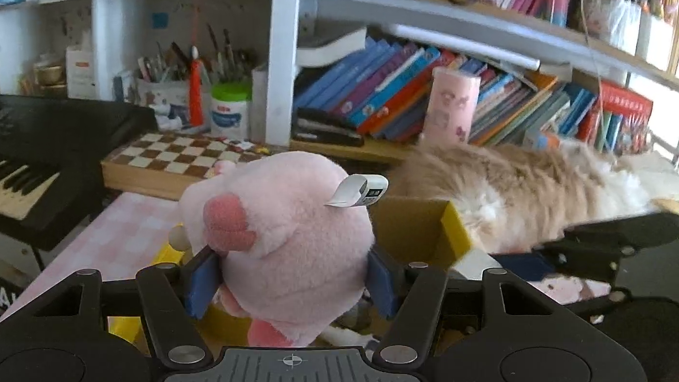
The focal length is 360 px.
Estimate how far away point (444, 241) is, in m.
0.309
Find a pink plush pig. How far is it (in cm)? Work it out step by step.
Location: (293, 254)
Edge pixels: (223, 275), (346, 207)
Apparent size = sqrt((346 - 223)^2 + (275 - 207)^2) = 141 px
Real size: about 4.9 cm
Depth = focal length * real size / apparent size = 360 * 4.9 / 141 = 12.5 cm
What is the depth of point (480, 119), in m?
0.613
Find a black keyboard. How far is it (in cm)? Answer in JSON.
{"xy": [16, 164], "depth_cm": 48.6}
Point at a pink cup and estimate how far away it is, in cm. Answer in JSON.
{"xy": [455, 89], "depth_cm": 52.4}
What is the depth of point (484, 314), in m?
0.070
